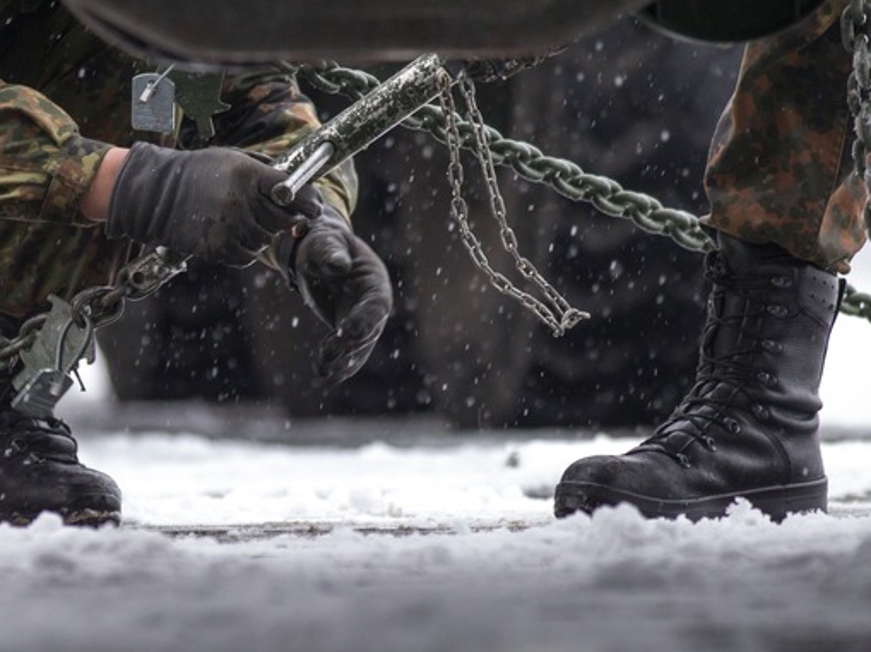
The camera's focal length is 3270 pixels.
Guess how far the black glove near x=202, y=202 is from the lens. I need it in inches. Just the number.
130.6
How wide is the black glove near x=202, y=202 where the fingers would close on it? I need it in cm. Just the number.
11.1
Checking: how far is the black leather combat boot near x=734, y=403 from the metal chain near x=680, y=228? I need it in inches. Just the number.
13.8
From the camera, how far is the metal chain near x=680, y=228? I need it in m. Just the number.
3.634
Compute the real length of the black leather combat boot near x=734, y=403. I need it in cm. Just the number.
30.2
